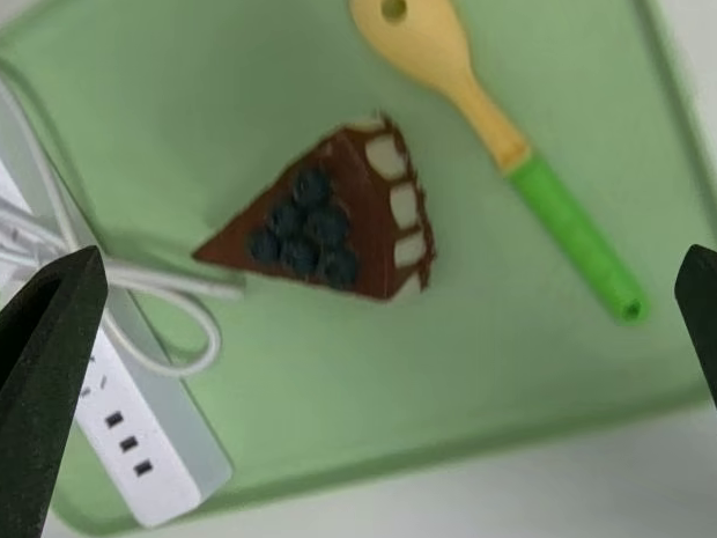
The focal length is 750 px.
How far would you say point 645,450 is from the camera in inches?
12.16

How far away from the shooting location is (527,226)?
307 millimetres

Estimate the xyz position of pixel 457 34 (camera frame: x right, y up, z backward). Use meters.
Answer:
(0.037, 0.089, -0.290)

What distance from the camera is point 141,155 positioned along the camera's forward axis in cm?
36.3

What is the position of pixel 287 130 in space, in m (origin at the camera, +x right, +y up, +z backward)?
(-0.032, 0.061, -0.334)

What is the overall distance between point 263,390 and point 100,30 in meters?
0.190

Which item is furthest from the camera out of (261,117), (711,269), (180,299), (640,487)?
(180,299)

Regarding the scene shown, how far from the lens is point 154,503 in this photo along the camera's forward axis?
367 mm

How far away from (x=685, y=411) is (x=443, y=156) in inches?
5.51

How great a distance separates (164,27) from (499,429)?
236mm

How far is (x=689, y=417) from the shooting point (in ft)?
0.986

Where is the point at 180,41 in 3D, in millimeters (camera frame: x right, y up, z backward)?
(-81, 104, -343)

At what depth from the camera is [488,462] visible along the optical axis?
335mm

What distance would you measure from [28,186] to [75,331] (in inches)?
11.16

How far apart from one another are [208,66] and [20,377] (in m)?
0.277

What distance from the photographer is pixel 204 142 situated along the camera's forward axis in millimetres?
350

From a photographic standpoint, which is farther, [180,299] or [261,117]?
[180,299]

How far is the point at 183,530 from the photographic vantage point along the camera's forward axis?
0.408m

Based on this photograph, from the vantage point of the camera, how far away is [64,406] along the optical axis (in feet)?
0.330

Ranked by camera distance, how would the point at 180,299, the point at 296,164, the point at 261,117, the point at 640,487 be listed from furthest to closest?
the point at 180,299, the point at 261,117, the point at 640,487, the point at 296,164

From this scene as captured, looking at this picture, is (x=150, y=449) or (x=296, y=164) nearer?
(x=296, y=164)

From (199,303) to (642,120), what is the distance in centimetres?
21.4

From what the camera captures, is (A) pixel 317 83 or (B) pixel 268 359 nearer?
(A) pixel 317 83
